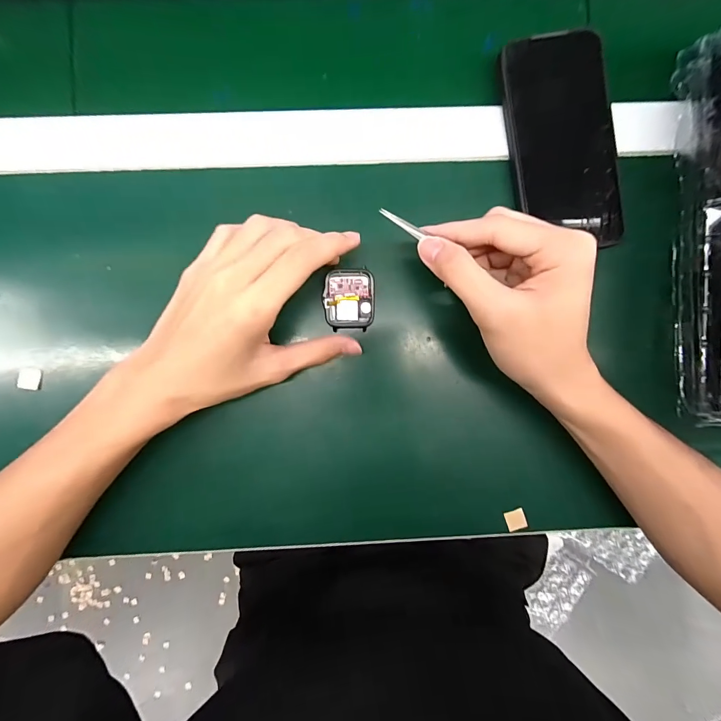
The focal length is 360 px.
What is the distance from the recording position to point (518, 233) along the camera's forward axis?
0.211m

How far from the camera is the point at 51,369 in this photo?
0.277 m

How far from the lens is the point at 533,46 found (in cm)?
27.1

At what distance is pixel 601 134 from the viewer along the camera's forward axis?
10.92 inches

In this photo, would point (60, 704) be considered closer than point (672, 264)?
Yes

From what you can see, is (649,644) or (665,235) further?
(649,644)

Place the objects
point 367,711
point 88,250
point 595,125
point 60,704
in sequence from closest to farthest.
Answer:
point 60,704 < point 595,125 < point 367,711 < point 88,250

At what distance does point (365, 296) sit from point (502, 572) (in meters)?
0.416

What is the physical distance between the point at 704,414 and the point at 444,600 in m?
0.361

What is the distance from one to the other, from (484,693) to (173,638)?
99.8 cm

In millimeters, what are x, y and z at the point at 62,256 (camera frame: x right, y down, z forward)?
(-738, -257, 886)

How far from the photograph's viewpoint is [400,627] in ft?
1.474

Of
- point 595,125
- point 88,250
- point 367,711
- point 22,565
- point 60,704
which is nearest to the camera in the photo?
point 60,704

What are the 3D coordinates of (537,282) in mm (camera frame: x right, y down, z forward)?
(105, -47, 212)

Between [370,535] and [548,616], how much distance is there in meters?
0.971

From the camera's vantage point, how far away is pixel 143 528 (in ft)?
0.931

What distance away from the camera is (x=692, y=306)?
0.268 metres

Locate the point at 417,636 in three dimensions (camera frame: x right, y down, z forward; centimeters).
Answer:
(7.0, 34.4, 44.5)

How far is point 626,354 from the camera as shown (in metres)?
0.327

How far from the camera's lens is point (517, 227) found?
21.2 centimetres

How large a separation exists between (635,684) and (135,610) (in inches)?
57.32

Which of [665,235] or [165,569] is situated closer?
[665,235]

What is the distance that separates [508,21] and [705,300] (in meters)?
0.478
